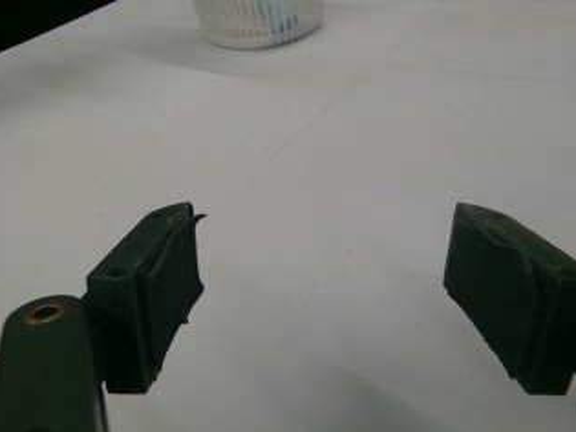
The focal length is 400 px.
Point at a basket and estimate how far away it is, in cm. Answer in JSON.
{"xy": [258, 21], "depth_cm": 34.3}
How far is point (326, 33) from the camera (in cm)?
36.5
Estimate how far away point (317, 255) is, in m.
0.175
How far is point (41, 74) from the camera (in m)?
0.424
